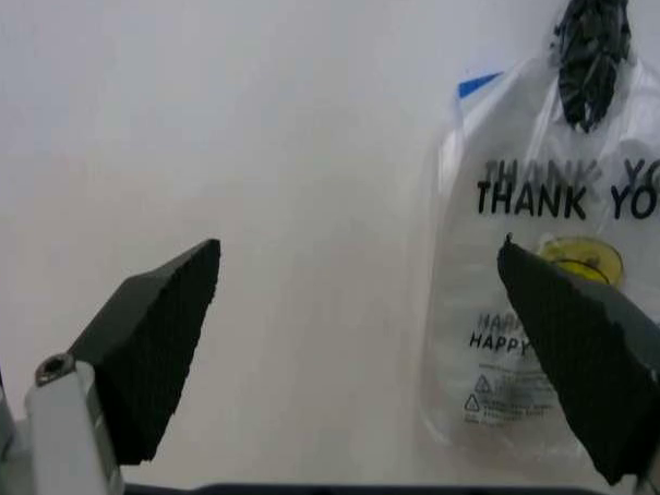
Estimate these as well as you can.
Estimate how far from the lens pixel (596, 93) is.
15.5 inches

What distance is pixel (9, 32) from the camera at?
17.4 inches

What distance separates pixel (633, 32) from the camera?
16.0 inches

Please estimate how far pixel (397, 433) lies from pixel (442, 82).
14.6 inches

